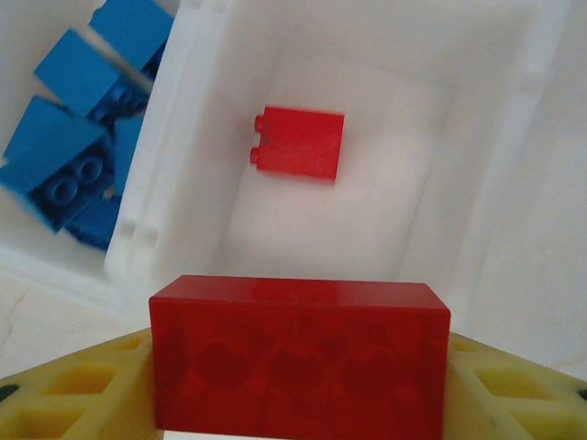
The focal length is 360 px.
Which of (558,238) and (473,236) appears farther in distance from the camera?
(558,238)

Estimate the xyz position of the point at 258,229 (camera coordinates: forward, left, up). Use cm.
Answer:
(20.5, 1.9, -0.5)

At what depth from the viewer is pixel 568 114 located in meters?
0.187

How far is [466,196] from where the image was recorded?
127 mm

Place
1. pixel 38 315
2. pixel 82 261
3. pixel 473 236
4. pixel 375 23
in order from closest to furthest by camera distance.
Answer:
1. pixel 473 236
2. pixel 375 23
3. pixel 82 261
4. pixel 38 315

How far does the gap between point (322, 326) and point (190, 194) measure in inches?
3.52

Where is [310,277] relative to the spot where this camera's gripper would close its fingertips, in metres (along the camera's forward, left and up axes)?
(0.108, -0.009, 0.002)

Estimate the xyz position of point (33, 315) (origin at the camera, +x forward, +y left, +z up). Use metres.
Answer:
(0.226, 0.164, -0.061)

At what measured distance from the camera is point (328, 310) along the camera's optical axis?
69mm

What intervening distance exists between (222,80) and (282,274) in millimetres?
110

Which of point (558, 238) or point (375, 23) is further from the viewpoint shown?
point (558, 238)

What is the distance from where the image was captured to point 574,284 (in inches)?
7.37

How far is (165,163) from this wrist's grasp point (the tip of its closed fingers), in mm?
81

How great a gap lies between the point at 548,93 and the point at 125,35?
0.221m

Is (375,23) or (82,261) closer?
(375,23)

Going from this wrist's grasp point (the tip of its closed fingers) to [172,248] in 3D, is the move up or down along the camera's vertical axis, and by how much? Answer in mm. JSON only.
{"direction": "up", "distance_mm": 22}

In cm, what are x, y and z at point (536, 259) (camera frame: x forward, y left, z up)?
(18.9, -13.0, -2.1)

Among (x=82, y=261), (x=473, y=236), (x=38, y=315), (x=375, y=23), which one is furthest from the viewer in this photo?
(x=38, y=315)

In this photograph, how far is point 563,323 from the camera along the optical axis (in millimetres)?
188

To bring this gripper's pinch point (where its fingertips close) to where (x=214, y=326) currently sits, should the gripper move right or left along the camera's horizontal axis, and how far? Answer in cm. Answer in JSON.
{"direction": "left", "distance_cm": 1.7}

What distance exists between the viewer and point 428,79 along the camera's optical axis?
0.621 ft

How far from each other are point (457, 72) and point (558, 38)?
0.061 meters

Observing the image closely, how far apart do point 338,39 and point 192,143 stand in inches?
3.82

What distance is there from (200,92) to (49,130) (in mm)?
108

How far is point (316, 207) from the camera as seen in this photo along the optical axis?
0.659 ft

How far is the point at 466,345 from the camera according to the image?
0.081 m

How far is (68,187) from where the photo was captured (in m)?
0.171
